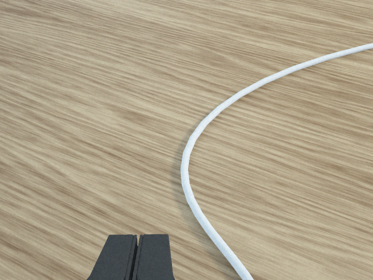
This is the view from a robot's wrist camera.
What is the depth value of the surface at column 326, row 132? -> Roughly 0.266 meters
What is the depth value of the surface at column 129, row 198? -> Roughly 0.223 meters
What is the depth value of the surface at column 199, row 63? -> Roughly 0.333 meters
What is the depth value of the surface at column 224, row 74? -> Roughly 0.320 meters
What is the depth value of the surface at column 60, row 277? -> Roughly 0.188 meters
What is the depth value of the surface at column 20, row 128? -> Roughly 0.269 meters
